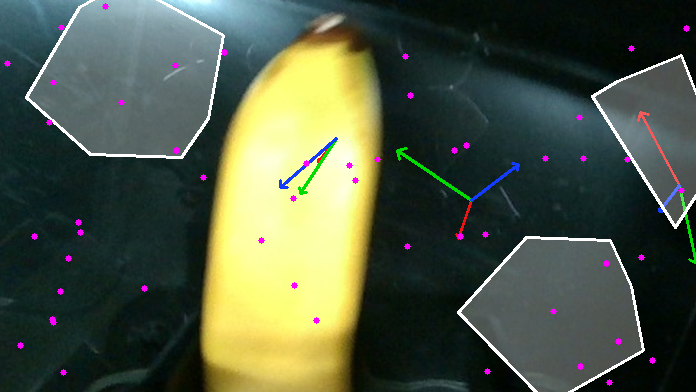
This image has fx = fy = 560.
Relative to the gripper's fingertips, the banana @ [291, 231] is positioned 1.0 centimeters to the left, 4.5 centimeters up and 2.7 centimeters back.
